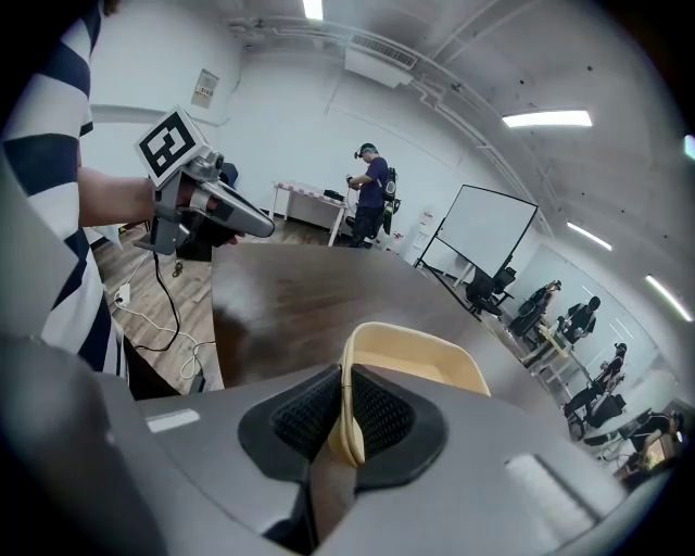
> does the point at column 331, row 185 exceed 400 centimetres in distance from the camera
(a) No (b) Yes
a
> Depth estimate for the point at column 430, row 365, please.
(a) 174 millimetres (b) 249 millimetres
a
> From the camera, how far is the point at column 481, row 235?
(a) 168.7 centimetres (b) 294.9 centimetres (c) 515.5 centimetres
a
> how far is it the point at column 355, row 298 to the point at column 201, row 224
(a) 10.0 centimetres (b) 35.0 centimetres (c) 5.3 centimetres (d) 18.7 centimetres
b
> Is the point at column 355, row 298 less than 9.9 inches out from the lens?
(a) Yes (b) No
b
